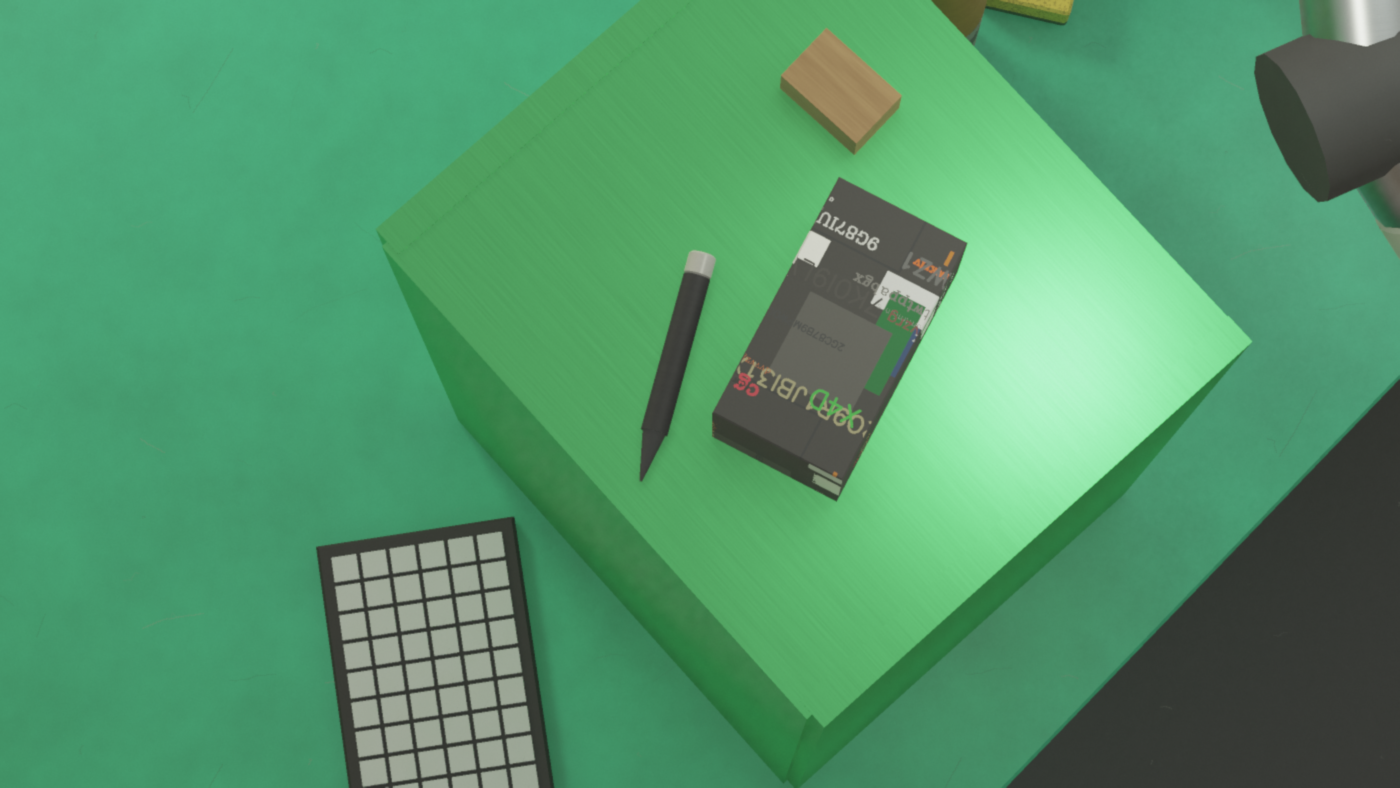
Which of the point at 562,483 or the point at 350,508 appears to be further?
the point at 350,508

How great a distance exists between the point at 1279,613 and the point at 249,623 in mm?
1221

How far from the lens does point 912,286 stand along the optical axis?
166.7 cm

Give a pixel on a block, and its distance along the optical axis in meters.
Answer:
(840, 91), 1.734 meters

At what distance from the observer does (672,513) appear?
5.654 ft

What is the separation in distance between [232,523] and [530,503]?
0.195 metres

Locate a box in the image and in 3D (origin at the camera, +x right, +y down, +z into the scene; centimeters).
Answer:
(837, 339), at (6.6, -2.6, 166.3)

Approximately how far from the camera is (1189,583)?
2.262 meters

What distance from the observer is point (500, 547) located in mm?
2250

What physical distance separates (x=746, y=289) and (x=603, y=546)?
31.2cm

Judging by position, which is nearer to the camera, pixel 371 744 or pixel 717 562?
pixel 717 562

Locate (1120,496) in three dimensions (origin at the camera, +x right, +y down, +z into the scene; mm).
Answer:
(272, 66, 2250)

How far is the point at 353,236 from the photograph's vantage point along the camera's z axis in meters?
2.302

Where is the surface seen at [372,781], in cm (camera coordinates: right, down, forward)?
(-21.0, 24.8, 222.4)

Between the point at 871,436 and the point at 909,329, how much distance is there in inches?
3.36

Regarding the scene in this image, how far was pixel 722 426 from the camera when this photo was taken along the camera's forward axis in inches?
66.17

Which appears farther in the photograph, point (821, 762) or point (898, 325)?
point (821, 762)

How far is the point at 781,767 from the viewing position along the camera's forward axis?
2.136m

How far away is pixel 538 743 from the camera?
223.1 cm
